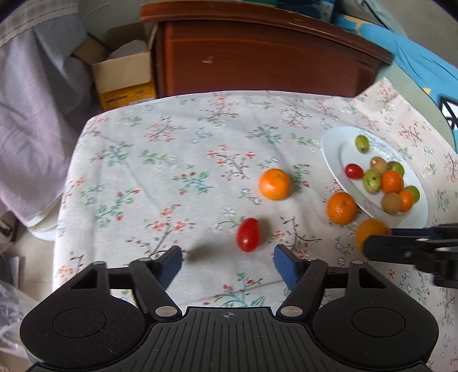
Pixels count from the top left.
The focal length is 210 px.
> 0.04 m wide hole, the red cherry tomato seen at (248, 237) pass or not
Yes
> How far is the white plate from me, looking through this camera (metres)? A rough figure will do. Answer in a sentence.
The distance between the lens and the white plate is 0.27 m.
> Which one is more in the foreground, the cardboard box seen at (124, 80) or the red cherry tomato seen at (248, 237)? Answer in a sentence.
Depth-wise, of the cardboard box seen at (124, 80) and the red cherry tomato seen at (248, 237), the nearer is the red cherry tomato.
